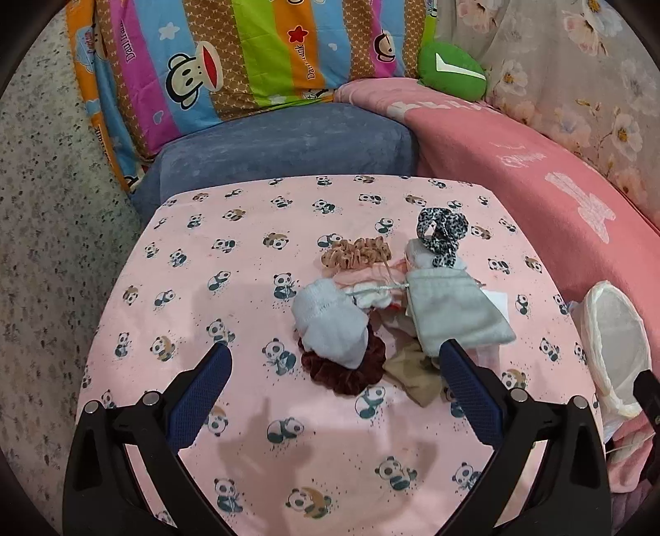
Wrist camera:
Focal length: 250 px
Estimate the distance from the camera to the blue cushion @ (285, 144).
0.538 m
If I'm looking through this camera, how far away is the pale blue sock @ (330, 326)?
0.171 m
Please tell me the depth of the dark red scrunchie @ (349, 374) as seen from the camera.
0.194 m
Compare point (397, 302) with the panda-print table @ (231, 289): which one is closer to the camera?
Point (397, 302)
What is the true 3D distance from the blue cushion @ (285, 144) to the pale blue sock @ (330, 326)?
0.509 m
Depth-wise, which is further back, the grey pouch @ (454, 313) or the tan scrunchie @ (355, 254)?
The tan scrunchie
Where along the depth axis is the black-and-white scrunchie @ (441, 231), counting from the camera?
0.229 m
